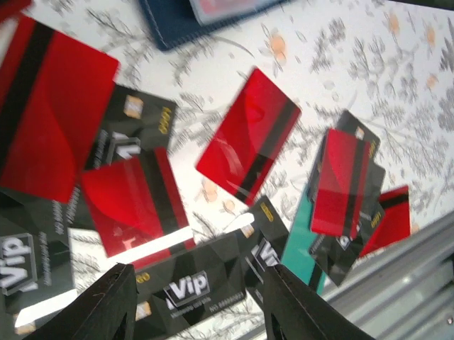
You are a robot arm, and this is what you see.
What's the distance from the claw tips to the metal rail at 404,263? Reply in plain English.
I'd put it at 0.301m.
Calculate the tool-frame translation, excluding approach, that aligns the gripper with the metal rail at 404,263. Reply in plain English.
It's 0.206m right and 0.143m down in the gripper's frame.
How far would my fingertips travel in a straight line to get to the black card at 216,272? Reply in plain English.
I estimate 0.122m.
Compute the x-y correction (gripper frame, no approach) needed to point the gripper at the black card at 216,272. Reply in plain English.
In the gripper's own frame, pointing the fingers straight at the black card at 216,272 calls for a shift of 0.011m right and 0.082m down.
